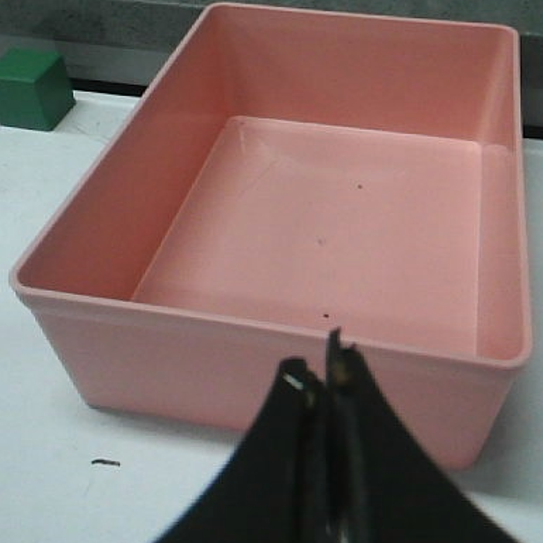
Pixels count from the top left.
In the actual world, the green cube at (27,83) is how far from the pink bin at (312,172)?
around 24.3 cm

What is the depth value of the green cube?
around 56.5 cm

Give me the depth of the pink bin at (312,172).
around 54.2 cm

Estimate the pink bin at (312,172)'s real width, not how big it looks in the image.
around 23.7 cm

